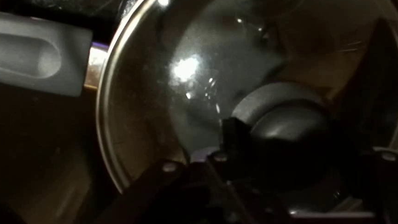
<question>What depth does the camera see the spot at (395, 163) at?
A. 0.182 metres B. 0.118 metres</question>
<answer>B.</answer>
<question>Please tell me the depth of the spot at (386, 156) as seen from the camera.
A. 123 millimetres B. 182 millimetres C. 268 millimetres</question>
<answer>A.</answer>
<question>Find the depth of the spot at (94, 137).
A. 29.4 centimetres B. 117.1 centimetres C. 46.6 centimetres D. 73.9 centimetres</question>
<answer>A.</answer>
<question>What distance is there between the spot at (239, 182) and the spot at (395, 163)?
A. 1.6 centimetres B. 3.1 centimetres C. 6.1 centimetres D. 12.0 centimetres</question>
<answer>C.</answer>
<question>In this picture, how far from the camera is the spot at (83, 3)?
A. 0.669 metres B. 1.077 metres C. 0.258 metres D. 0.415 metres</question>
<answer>C.</answer>
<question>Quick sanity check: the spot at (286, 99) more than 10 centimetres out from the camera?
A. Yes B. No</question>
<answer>A.</answer>
